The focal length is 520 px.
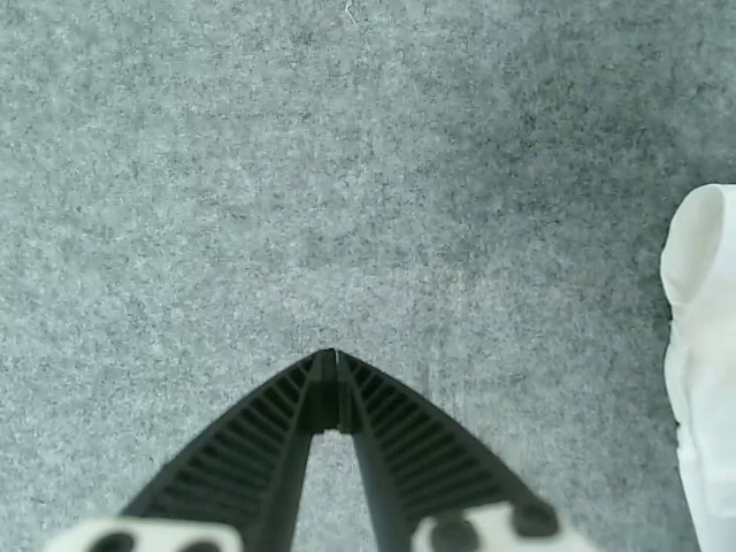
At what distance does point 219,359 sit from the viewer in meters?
0.265

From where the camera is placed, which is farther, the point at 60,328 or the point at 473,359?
the point at 60,328

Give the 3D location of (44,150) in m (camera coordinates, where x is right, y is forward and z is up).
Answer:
(-0.168, 0.272, 0.066)

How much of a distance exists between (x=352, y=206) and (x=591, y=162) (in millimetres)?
109

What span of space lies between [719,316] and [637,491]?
0.087 m

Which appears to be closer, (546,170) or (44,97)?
(546,170)

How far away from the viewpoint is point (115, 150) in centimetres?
26.6

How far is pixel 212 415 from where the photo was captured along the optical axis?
267mm

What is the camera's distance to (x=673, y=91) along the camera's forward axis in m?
0.223

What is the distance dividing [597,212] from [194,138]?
0.194 m

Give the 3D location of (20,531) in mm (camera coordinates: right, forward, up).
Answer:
(-194, 290, -143)

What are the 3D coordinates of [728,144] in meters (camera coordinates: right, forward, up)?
(0.154, 0.220, 0.056)

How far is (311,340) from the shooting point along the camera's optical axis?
255mm

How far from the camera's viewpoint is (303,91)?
24.9 cm

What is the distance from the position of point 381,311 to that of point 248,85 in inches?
4.99

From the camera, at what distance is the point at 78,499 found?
0.283 meters

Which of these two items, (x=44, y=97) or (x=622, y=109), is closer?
(x=622, y=109)

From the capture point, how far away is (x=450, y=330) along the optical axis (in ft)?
0.799

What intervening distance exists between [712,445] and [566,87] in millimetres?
167

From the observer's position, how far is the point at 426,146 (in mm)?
240

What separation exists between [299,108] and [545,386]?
0.174m
